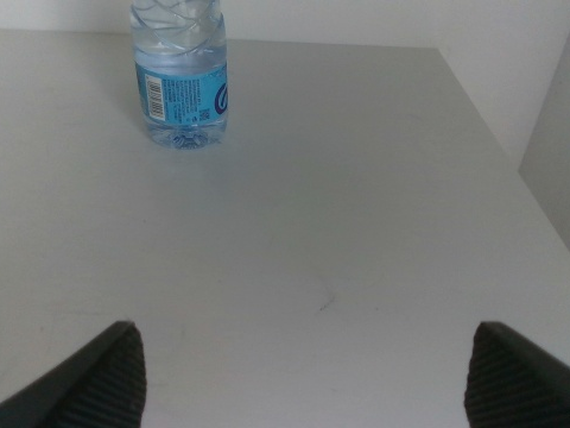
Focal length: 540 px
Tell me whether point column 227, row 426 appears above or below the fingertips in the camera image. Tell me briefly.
Point column 227, row 426 appears below the fingertips in the camera image.
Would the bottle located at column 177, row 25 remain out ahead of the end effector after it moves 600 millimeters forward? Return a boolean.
False
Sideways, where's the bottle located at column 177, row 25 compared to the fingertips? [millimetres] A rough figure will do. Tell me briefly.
Around 77 millimeters left.
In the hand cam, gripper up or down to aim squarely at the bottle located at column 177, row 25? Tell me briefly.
I'd say up.
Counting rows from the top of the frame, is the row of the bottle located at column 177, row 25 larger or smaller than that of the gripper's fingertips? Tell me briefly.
The row number is smaller for the bottle located at column 177, row 25.
